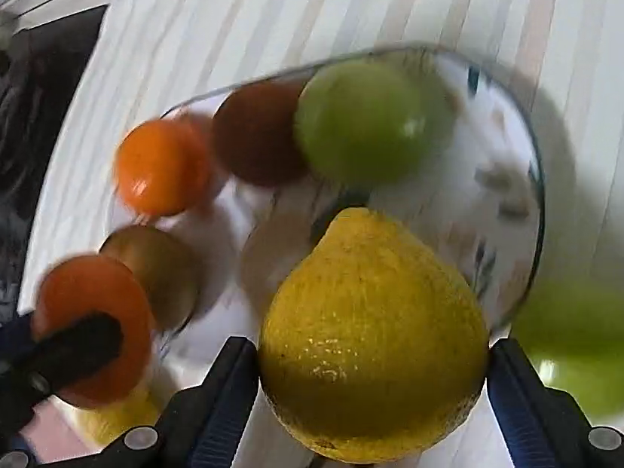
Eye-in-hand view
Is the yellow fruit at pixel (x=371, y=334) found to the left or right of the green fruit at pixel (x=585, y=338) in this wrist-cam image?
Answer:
left
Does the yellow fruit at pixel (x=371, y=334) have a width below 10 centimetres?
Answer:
Yes
